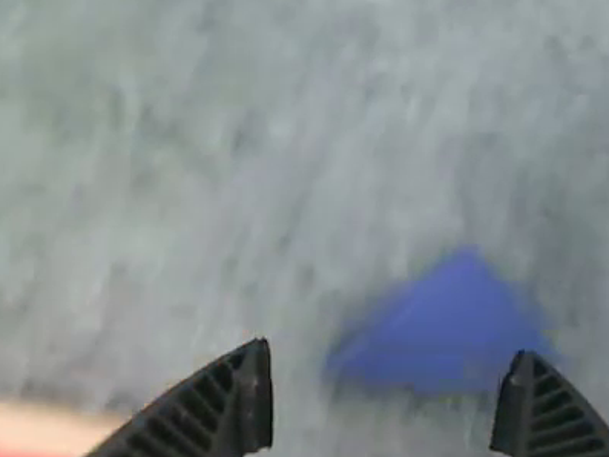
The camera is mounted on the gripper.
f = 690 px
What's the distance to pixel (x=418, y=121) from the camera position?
18.6 centimetres
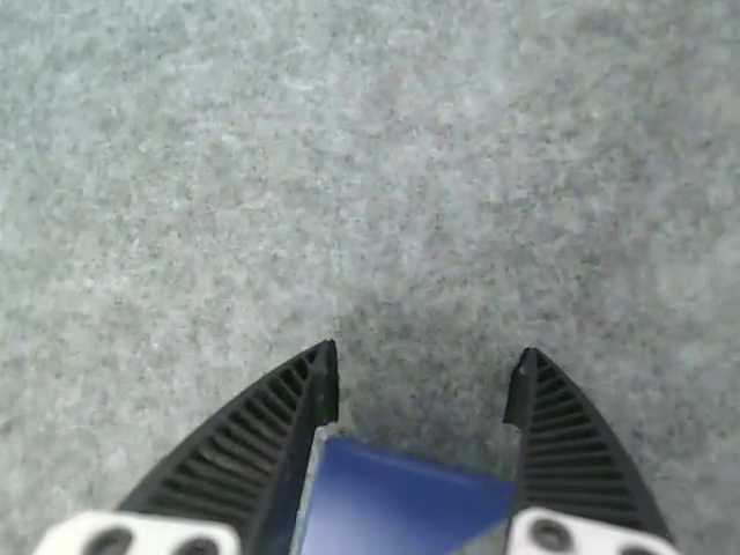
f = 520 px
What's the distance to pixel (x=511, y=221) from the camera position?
13.0 centimetres
